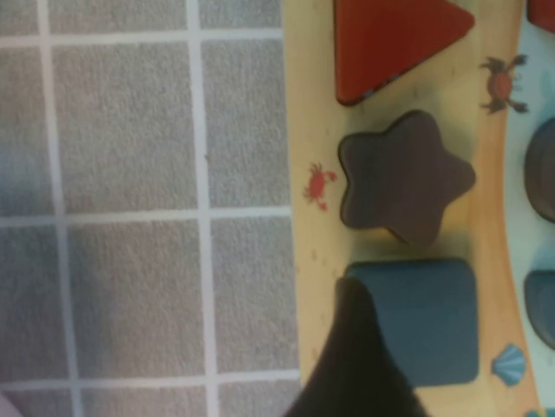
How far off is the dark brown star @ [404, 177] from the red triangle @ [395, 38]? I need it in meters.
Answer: Approx. 0.036 m
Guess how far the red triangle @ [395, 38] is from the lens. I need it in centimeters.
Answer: Approx. 13.7 cm
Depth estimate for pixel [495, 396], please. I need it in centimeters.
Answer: Approx. 15.3 cm
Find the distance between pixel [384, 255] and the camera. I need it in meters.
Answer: Approx. 0.145 m
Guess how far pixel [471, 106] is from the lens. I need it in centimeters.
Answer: Approx. 14.3 cm
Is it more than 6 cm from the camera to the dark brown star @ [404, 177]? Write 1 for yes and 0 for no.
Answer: 1
